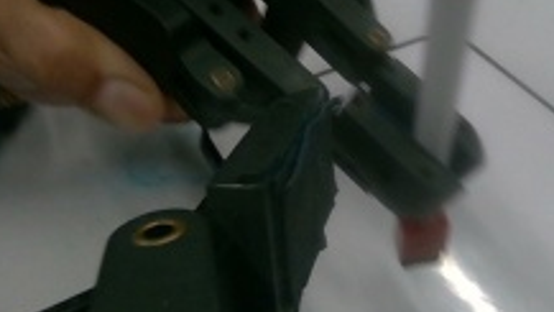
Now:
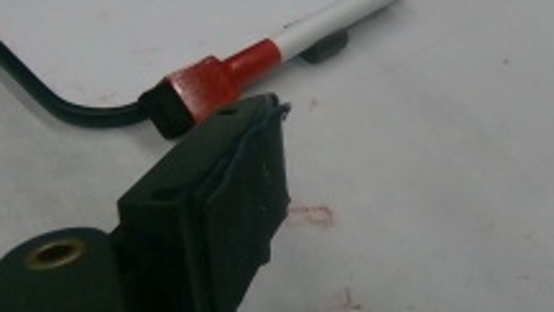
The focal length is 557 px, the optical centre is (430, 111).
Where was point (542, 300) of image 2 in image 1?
out of view
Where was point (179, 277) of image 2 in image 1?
on the gripper
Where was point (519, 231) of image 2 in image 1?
out of view
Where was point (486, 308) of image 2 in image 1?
out of view
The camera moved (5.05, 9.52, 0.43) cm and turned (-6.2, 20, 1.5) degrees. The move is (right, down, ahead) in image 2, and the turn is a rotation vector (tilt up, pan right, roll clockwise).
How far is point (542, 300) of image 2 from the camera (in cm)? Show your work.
In image 1: out of view, so can't triangulate
Estimated depth ≈ 16.7 cm
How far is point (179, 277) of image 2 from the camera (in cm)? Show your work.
In image 1: it moves with the camera, so can't triangulate
Estimated depth ≈ 6.6 cm
